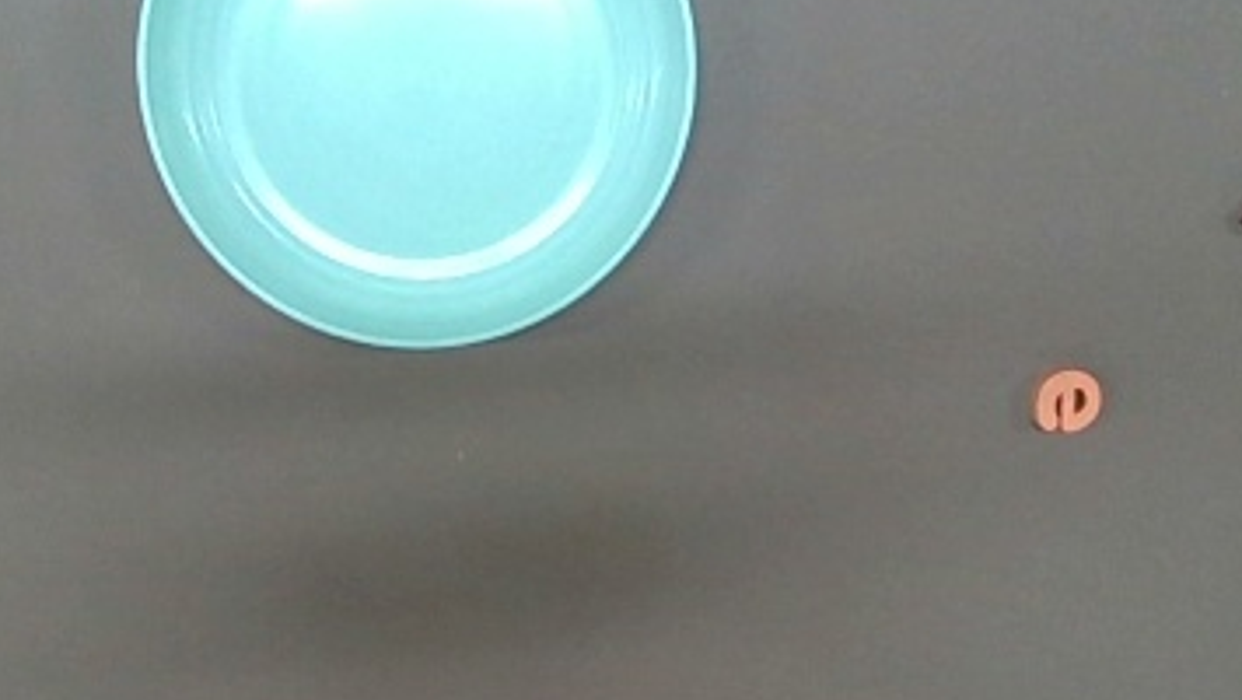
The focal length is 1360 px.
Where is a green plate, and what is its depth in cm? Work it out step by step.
Location: (414, 64)
Edges: (138, 64), (697, 64)
Span in the image = 697 - 138 = 559 px
Physical span ~ 19.7 cm
Depth = focal length * physical span / span in the image = 1360 * 19.7 / 559 = 47.9 cm
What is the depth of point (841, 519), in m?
0.542
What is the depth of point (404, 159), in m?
0.504
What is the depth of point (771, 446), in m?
0.535
